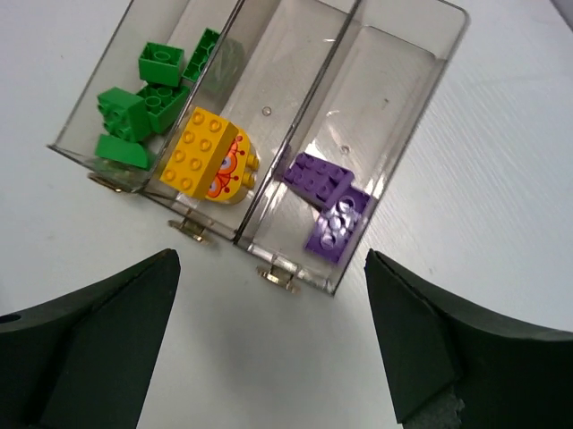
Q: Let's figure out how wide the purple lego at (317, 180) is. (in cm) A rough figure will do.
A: The true width of the purple lego at (317, 180) is 5 cm.
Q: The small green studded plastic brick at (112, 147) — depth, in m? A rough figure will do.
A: The camera is separated from the small green studded plastic brick at (112, 147) by 0.29 m.
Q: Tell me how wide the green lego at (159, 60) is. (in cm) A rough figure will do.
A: Measured across, the green lego at (159, 60) comes to 3 cm.
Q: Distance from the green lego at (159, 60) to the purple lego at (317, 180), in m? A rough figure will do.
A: Measured point to point, the purple lego at (317, 180) and the green lego at (159, 60) are 0.17 m apart.
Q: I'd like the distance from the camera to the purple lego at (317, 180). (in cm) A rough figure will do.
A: Relative to the camera, the purple lego at (317, 180) sits at a depth of 29 cm.
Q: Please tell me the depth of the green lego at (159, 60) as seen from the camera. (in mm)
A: The camera is separated from the green lego at (159, 60) by 291 mm.
